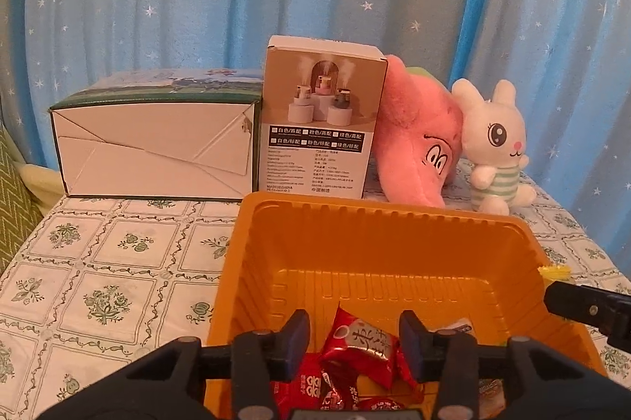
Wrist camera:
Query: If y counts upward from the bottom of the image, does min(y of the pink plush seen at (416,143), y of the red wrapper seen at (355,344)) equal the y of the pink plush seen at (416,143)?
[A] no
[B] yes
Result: A
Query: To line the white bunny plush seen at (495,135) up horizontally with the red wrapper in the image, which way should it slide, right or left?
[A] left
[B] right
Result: A
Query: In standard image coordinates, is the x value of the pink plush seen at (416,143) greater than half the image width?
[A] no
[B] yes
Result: B
